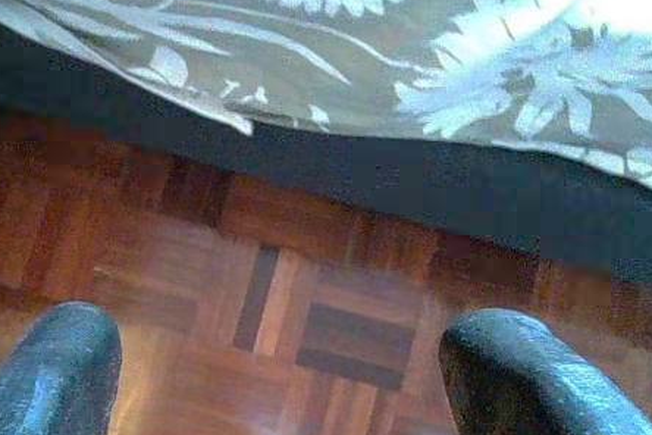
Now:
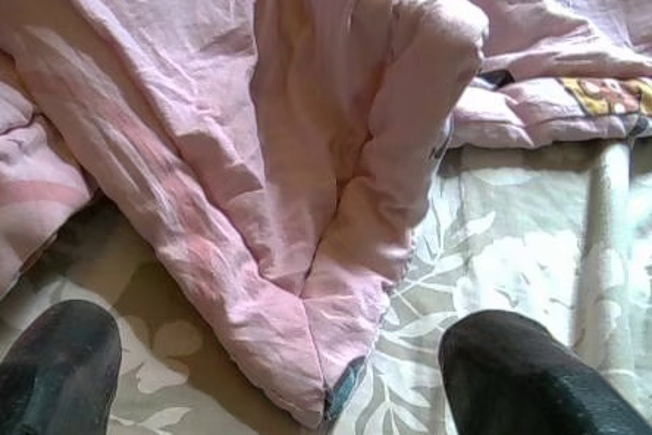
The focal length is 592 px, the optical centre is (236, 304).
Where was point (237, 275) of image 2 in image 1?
out of view
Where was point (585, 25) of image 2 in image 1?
out of view
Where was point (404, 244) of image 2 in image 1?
out of view
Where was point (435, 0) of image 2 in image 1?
out of view
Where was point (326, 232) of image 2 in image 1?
out of view
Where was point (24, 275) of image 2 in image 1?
out of view
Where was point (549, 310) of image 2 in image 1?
out of view
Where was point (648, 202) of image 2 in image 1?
out of view
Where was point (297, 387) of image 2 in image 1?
out of view
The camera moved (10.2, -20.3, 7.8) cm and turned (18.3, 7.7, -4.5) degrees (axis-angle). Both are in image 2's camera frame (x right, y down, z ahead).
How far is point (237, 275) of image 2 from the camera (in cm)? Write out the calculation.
In image 1: out of view, so can't triangulate
Estimated depth ≈ 30.5 cm
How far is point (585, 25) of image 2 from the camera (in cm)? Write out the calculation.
In image 1: out of view, so can't triangulate
Estimated depth ≈ 42.2 cm
